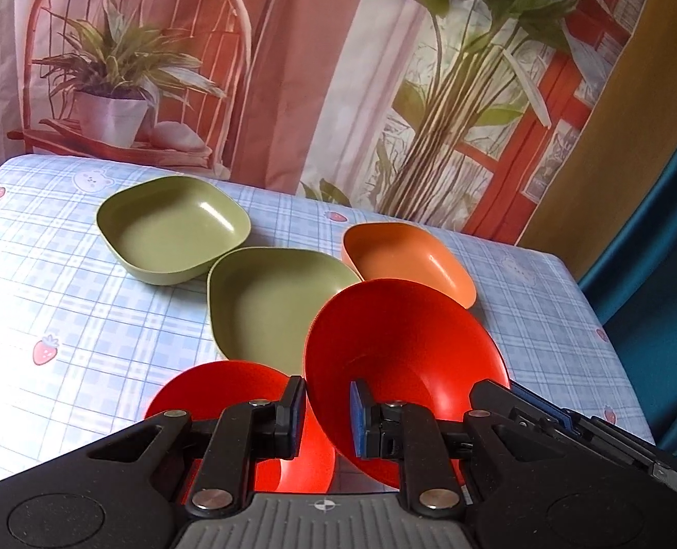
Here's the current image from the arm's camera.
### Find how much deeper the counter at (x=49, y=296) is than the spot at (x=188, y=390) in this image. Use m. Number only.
0.063

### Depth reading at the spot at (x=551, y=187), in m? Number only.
0.550

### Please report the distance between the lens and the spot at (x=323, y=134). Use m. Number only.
0.528

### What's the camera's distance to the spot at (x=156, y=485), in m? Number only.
0.060

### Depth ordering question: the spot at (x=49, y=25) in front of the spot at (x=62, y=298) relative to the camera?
no

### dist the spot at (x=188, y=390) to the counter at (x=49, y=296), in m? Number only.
0.180

